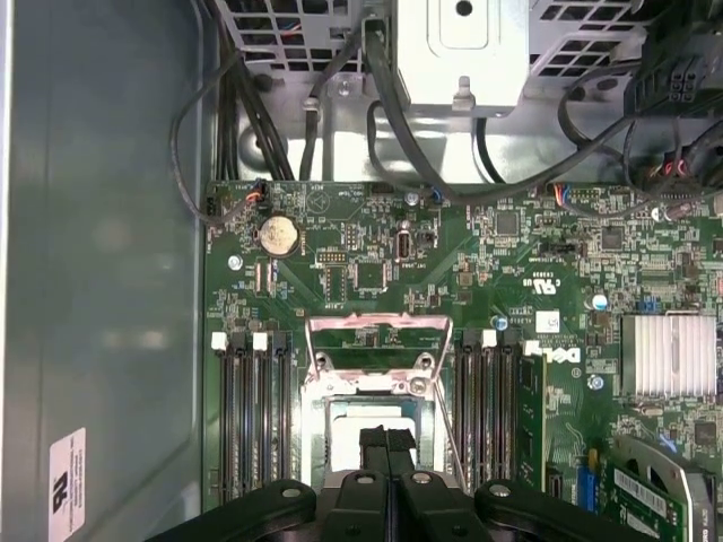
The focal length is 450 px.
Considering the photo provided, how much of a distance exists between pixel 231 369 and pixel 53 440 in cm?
11.5

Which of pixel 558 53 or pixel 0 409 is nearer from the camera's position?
pixel 0 409

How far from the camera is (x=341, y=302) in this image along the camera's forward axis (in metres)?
0.244

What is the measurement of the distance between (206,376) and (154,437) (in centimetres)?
5.4

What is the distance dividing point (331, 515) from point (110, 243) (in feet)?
0.391

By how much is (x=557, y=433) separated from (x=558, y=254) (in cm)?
9.8

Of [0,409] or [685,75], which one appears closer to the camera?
[0,409]

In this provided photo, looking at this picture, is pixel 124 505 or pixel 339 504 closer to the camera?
pixel 339 504

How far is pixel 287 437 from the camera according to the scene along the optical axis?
0.788 feet

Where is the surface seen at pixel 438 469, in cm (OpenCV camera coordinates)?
(4.2, 10.5, 24.3)

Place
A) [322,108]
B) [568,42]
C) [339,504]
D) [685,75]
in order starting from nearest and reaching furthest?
1. [339,504]
2. [685,75]
3. [568,42]
4. [322,108]

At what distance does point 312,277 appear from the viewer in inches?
9.60

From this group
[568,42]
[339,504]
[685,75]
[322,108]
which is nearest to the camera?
[339,504]

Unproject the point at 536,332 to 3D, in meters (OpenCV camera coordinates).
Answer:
(0.096, 0.031, 0.245)

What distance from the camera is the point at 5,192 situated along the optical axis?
4.22 inches

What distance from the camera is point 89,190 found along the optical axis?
14.1 centimetres

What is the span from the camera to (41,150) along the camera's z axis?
0.391 feet

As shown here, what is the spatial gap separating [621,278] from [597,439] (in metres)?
0.090

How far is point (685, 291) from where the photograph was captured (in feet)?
0.809

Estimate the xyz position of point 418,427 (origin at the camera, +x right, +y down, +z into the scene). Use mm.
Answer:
(31, 81, 239)

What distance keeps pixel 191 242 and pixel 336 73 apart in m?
0.124

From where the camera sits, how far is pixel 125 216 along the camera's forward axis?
16.5cm

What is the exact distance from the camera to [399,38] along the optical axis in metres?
0.163
